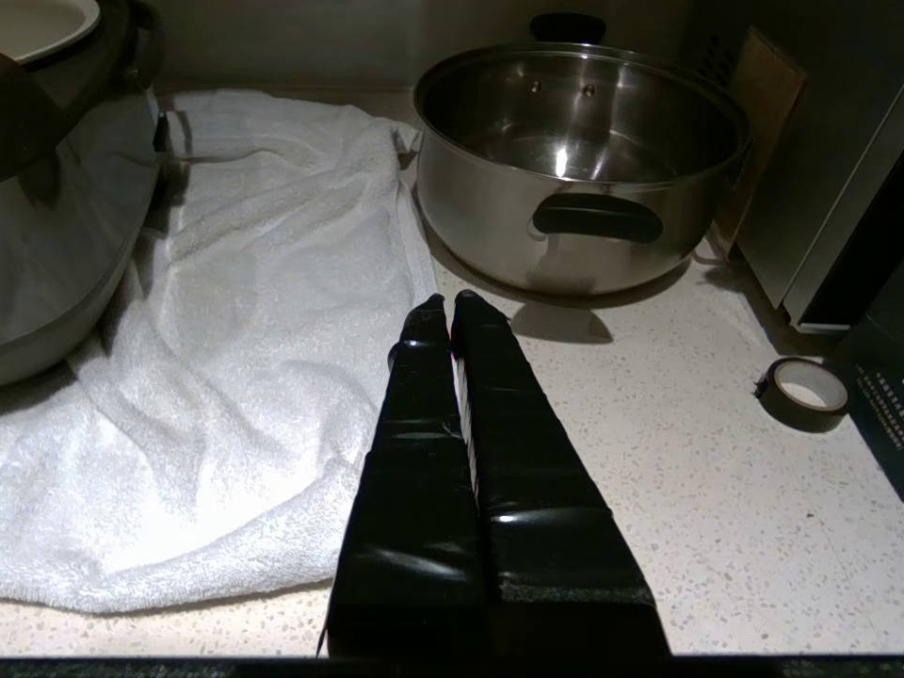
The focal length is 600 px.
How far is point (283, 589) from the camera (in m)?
0.310
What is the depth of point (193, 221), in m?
0.512
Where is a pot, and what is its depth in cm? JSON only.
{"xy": [583, 152], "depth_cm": 56.3}
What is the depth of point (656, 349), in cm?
43.8
